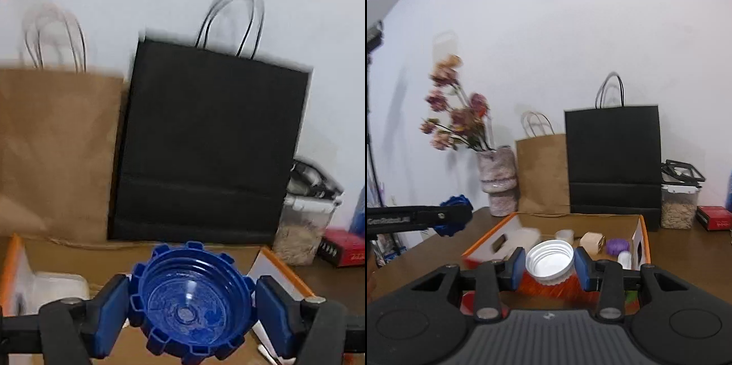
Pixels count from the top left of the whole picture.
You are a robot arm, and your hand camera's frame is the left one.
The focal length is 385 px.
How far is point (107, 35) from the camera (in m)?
0.554
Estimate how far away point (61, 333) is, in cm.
8.4
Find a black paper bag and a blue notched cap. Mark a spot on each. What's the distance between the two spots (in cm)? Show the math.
Black paper bag: pixel (212, 150), depth ≈ 54.0 cm
Blue notched cap: pixel (190, 313), depth ≈ 14.7 cm
Gap in the image plane ≈ 10.7 cm
Depth gap = 54.0 − 14.7 = 39.3 cm
Distance = √(gap in the image plane² + depth gap²) = √(10.7² + 39.3²) = 40.7 cm
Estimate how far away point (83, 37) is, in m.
0.547
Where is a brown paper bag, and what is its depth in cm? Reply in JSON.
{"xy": [53, 155], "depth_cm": 53.5}
